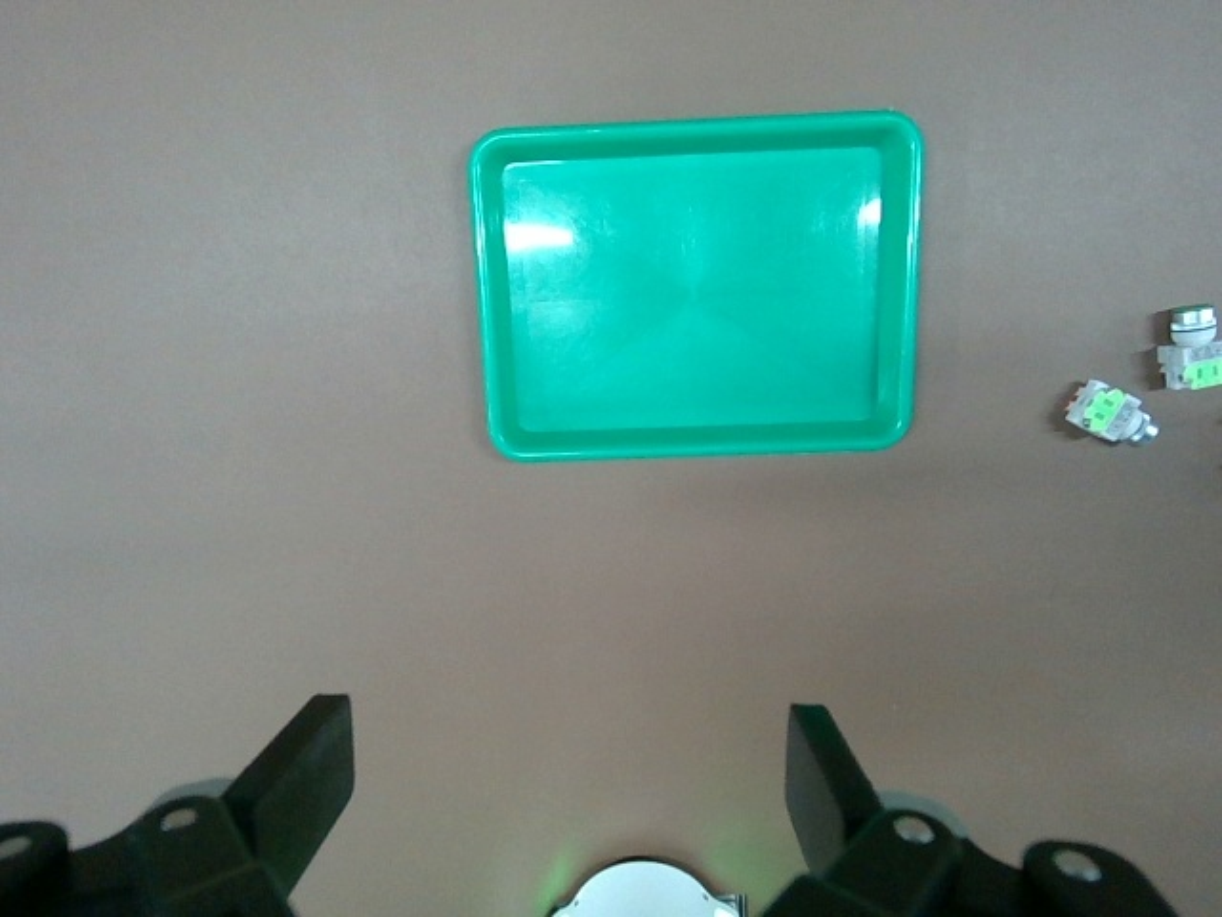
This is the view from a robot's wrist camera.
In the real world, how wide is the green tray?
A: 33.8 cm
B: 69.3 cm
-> A
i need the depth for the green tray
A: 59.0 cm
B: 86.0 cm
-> A
